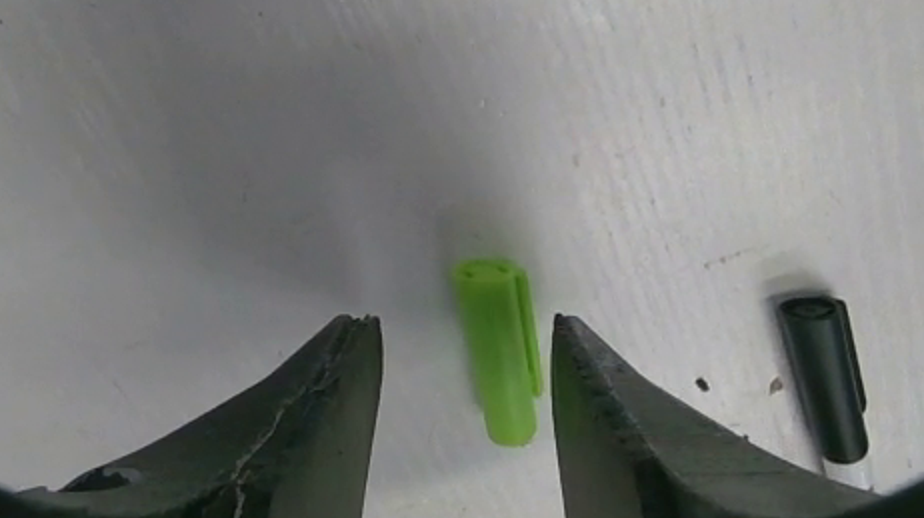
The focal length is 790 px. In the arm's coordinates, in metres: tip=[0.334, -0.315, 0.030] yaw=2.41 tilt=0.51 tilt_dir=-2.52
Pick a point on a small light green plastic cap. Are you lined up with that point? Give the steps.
Small light green plastic cap: pixel (493, 289)
Where the gripper would land: (457, 315)
Gap right in the picture ~ 0.006 m
Gap up in the picture ~ 0.007 m
Picture right, in the arm's axes = (cos(yaw), sin(yaw)) = (cos(2.41), sin(2.41)) = (-0.744, 0.668)
Picture up, in the arm's axes = (-sin(yaw), cos(yaw)) = (-0.668, -0.744)
Move = gap right * picture right + gap up * picture up = 0.006 * (-0.744, 0.668) + 0.007 * (-0.668, -0.744) = (-0.009, -0.001) m
Target = tip + move = (0.334, -0.315) + (-0.009, -0.001) = (0.325, -0.316) m
Distance to move = sqrt((-0.009)**2 + (-0.001)**2) = 0.009 m
Lined up (within 0.02 m)? 0.009 < 0.02, so yes
